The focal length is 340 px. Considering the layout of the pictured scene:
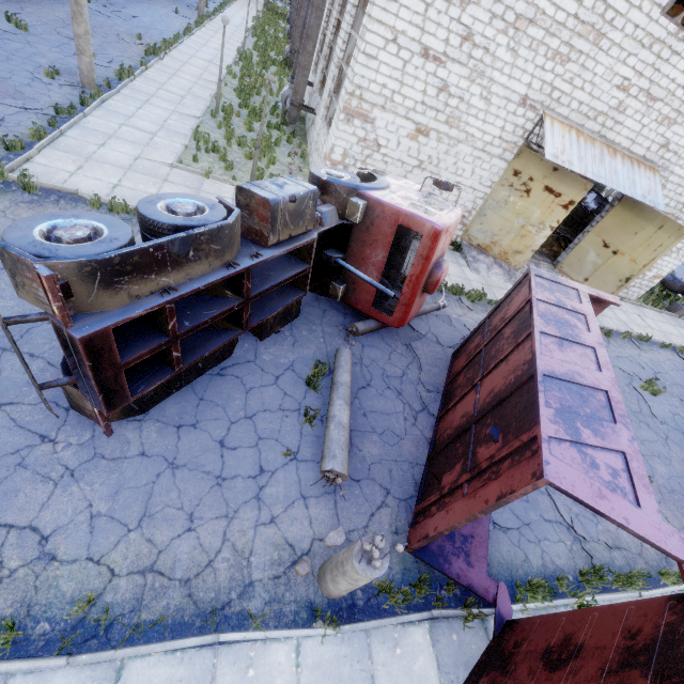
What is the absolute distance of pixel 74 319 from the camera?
394cm

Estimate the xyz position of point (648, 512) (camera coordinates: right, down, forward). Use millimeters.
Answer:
(3329, 1854, 3719)

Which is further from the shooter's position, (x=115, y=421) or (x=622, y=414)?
(x=115, y=421)

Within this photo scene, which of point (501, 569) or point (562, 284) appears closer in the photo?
point (501, 569)

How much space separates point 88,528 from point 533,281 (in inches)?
335

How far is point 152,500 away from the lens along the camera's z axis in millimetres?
4895

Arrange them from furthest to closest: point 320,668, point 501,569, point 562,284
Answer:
point 562,284, point 501,569, point 320,668

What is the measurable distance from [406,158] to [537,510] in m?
11.4

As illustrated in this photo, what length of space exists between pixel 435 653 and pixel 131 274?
6.58 meters

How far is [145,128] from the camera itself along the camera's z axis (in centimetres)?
1219

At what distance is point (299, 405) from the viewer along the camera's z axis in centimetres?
682

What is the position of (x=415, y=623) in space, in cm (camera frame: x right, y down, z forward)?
(108, 414, 503)

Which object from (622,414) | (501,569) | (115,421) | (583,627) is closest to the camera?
(583,627)

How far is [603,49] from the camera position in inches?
410

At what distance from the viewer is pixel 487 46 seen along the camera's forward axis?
10062mm

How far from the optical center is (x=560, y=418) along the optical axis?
4281 mm

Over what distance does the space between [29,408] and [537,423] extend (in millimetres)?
7110

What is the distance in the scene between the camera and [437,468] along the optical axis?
6.28 meters

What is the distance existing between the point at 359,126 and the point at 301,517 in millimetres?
11551

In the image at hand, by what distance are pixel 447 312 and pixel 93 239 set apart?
31.1 ft

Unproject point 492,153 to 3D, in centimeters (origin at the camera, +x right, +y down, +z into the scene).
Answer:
(542, -680, 1234)

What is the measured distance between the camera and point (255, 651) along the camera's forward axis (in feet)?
13.9

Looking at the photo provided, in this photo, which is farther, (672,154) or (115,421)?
(672,154)
